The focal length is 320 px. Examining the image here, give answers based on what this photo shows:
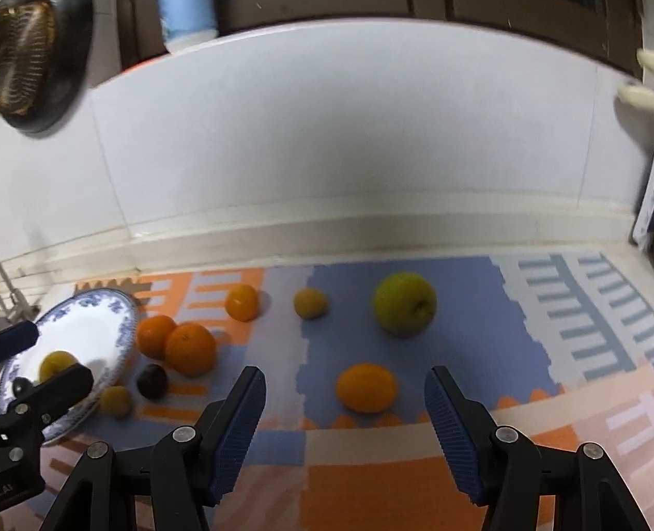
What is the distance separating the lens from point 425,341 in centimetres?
23.2

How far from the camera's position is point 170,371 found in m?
0.229

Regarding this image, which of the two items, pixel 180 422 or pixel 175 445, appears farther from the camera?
pixel 180 422

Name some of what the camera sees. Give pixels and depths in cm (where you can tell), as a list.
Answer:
- orange (367,387): 17.8 cm
- green apple (405,302): 21.8 cm
- patterned mat (391,499): 13.7 cm
- small dark fruit (23,385)

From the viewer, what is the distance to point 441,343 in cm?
22.9

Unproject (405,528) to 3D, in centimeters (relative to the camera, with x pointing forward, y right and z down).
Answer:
(12.1, 3.9, 13.7)

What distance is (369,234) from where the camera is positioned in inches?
13.33

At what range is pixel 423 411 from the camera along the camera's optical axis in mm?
183

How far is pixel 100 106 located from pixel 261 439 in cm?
37.6

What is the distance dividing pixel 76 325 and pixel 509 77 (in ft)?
1.781

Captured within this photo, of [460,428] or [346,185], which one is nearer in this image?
[460,428]

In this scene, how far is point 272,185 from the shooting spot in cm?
32.7

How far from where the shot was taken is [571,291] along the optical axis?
25.4cm

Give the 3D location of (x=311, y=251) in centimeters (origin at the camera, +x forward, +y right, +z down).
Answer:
(35.1, -1.7, -1.5)

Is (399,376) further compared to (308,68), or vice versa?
(308,68)

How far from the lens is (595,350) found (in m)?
0.191

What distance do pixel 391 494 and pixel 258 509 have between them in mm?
76

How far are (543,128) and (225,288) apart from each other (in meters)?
0.386
